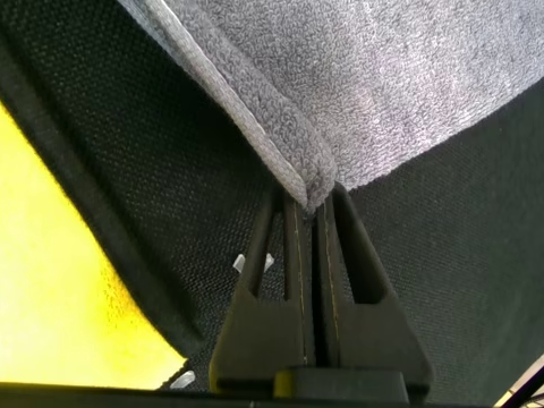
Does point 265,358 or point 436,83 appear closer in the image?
point 265,358

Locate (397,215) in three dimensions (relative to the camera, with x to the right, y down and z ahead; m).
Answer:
(0.056, 0.005, 0.166)

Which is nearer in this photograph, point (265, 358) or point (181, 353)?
point (265, 358)

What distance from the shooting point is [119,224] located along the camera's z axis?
0.106 metres

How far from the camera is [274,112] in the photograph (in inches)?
4.60

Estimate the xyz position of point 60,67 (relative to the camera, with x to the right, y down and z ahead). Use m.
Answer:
(-0.055, -0.036, 0.093)

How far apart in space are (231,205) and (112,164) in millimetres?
40

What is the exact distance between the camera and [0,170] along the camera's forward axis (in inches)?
3.36

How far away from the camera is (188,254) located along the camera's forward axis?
4.77 inches

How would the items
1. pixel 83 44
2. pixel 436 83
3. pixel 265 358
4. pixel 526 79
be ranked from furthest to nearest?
1. pixel 526 79
2. pixel 436 83
3. pixel 83 44
4. pixel 265 358

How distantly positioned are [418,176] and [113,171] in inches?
5.09

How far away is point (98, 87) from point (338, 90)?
3.21 inches

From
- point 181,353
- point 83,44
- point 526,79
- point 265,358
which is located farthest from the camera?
point 526,79

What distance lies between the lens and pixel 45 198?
91 millimetres

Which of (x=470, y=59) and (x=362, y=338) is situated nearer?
(x=362, y=338)

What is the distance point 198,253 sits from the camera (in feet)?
0.404

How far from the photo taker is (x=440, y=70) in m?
0.156

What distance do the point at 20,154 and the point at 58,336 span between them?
49 millimetres

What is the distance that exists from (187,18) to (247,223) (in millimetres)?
67

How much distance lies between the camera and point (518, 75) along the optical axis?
0.608ft

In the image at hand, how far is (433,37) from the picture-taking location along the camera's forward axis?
0.493 ft

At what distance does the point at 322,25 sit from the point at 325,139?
4.0 cm

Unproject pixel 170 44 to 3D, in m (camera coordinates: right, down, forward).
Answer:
(-0.030, -0.047, 0.106)
